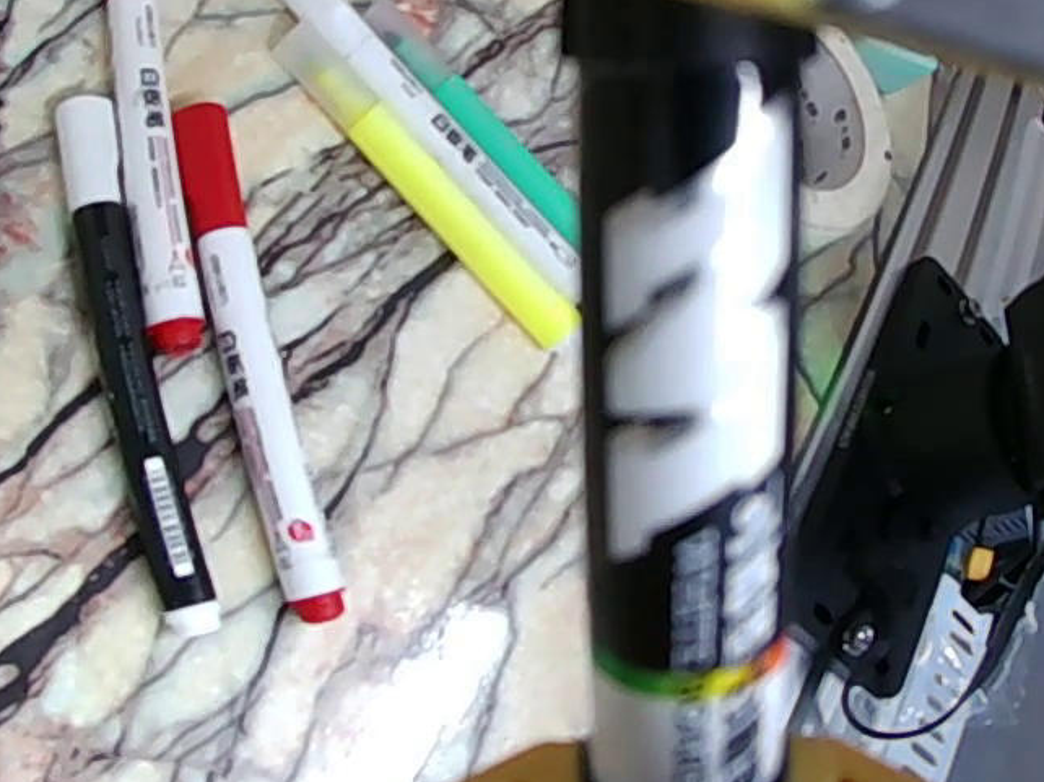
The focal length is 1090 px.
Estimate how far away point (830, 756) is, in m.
0.083
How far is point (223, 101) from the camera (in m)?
0.299
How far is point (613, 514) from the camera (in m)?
0.071
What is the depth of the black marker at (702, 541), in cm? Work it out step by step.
Actual size ~ 1.3 cm
Opposite edges: (587, 540), (785, 542)
Size in pixels = sqrt((785 - 587)**2 + (542 - 540)**2) = 198 px
Depth = focal length * actual size / size in pixels = 1090 * 1.3 / 198 = 7.2 cm
